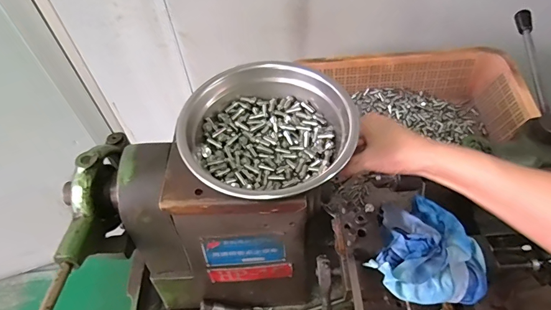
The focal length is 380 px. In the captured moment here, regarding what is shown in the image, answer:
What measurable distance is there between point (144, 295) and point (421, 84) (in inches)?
25.02

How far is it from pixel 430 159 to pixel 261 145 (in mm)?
168

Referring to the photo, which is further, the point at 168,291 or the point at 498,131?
the point at 498,131

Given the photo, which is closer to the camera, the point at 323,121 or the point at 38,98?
the point at 323,121

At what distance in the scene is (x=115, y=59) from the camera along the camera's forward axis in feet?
2.744

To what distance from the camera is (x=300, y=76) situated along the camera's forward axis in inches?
16.47

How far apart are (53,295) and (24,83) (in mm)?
1079

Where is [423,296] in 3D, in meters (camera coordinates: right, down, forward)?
(0.146, 0.140, 0.380)

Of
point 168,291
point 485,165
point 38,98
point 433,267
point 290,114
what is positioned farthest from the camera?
point 38,98

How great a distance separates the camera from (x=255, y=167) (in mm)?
393

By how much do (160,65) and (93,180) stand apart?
0.490 metres

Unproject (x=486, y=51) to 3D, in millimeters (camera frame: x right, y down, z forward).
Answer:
(395, -194, 720)

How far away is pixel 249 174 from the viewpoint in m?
0.386

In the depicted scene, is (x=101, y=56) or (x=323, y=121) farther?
(x=101, y=56)

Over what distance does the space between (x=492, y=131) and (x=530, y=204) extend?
461mm

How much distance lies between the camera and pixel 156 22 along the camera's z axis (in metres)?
0.756

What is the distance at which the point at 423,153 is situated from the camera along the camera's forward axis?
0.368 metres

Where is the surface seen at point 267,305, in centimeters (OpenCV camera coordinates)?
(-1.2, 23.5, 60.0)

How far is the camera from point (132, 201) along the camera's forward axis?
0.419 meters

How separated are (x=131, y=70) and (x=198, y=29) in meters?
0.203

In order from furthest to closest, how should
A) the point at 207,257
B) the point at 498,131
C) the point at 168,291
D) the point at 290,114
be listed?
the point at 498,131, the point at 168,291, the point at 207,257, the point at 290,114

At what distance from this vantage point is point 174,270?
51.7 centimetres

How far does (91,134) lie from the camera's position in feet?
3.224
